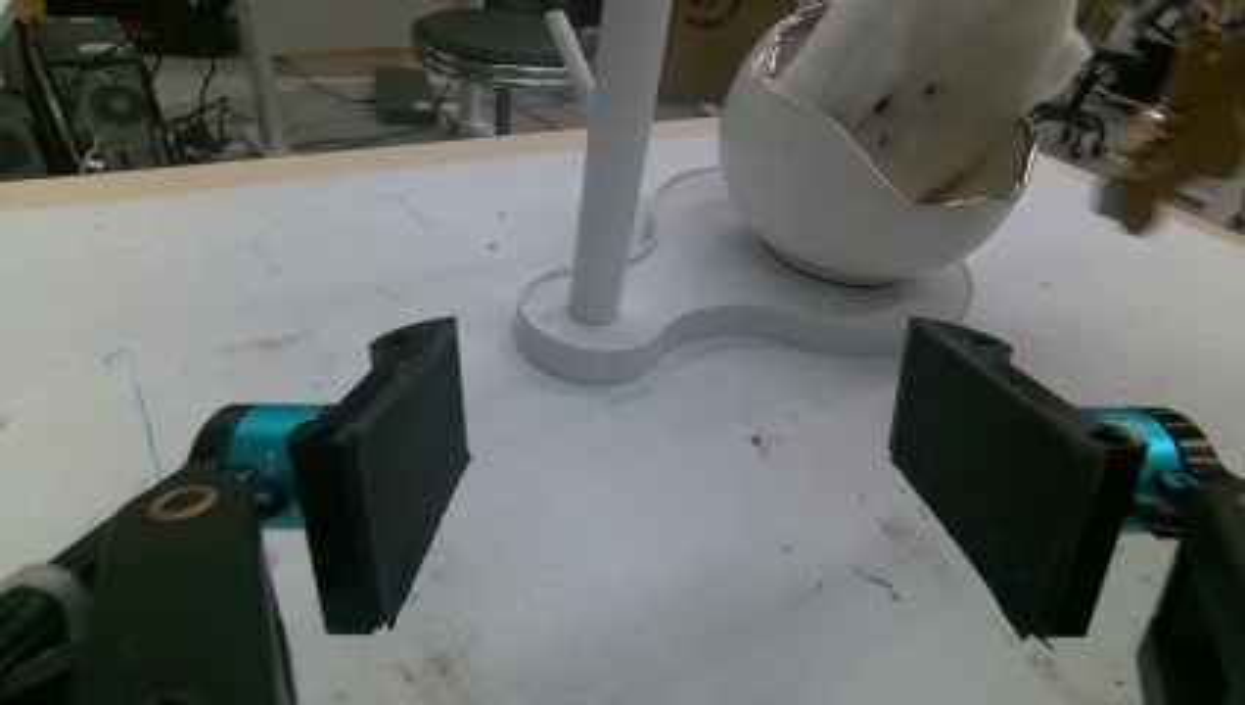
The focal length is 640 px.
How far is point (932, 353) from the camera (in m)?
0.096
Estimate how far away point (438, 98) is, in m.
2.087
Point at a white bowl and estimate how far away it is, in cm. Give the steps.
Location: (841, 227)
Edge pixels: (730, 91), (986, 236)
Span in the image = sqrt((986 - 730)^2 + (236 - 91)^2) = 294 px
Physical span: about 12.3 cm
Distance = focal length * physical span / span in the image = 640 * 12.3 / 294 = 26.8 cm
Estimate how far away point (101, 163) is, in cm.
123.2
